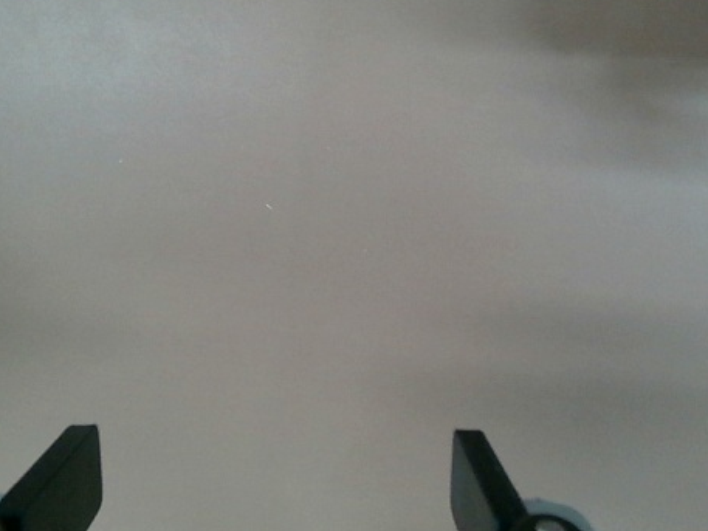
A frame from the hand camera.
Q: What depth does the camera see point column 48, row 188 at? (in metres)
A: 0.564 m.
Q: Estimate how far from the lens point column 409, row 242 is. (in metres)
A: 0.579 m.
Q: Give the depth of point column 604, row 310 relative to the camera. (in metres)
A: 0.593 m.
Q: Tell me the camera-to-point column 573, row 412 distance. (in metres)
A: 0.613 m.
